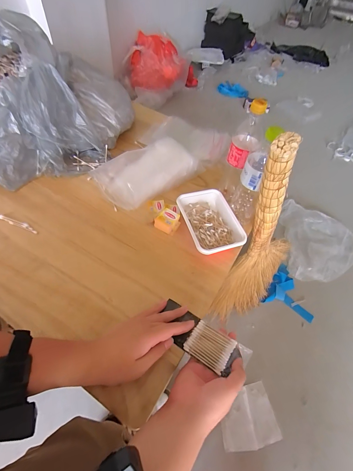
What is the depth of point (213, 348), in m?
0.39
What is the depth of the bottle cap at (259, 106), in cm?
43.0
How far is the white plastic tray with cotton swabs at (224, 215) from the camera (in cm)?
53.0
